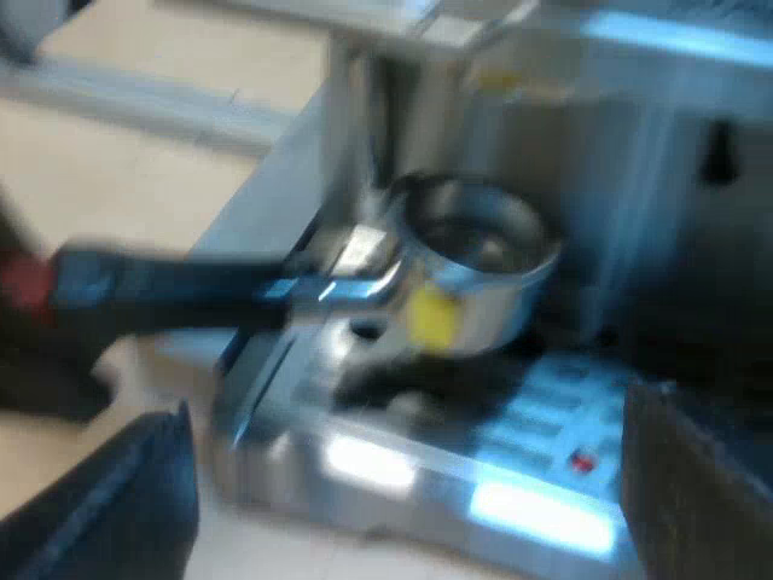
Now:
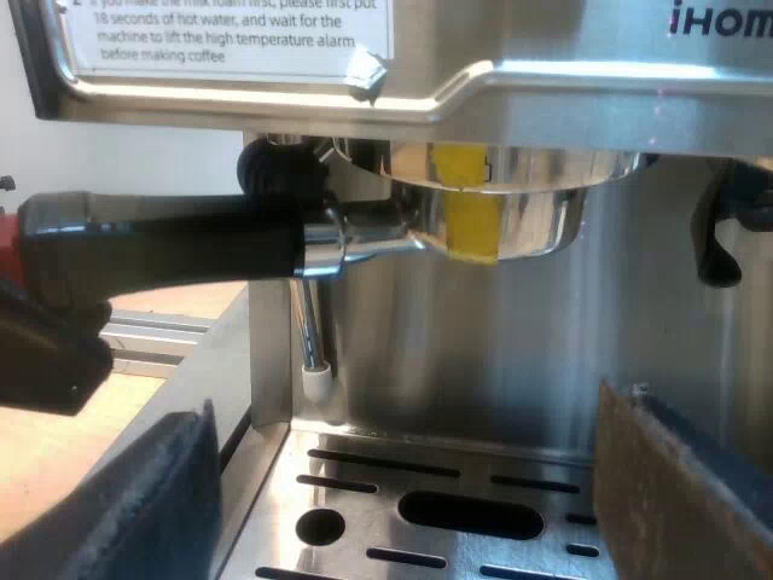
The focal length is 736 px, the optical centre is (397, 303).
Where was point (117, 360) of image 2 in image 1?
[206, 144]
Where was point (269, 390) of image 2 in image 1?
[336, 200]
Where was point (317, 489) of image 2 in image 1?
hidden
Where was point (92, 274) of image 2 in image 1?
moved
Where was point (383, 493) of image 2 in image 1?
hidden
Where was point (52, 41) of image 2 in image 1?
out of view
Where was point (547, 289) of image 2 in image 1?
[590, 141]
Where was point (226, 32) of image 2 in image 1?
out of view
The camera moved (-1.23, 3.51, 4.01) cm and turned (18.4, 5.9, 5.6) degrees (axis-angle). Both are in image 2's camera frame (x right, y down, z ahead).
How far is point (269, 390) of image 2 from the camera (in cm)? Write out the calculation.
In image 1: (336, 200)
Lens distortion: small
With the camera's turn undone = (336, 200) rotated by (-18.4, -5.9, -5.6) degrees = (259, 449)
Shift in y = 449 - 390 = 59 px
Pixels from centre = 449 - 303 = 146 px
Depth = (focal length × move down - pixels from centre × move ahead) / shift = (736 × 3.51 - 146 × 4.01) / 59 = (2583.36 - 585.46) / 59 = 1997.9 / 59 = 33.9 cm
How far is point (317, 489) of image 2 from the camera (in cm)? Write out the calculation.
In image 1: hidden, so can't triangulate
Estimated depth ≈ 30.0 cm
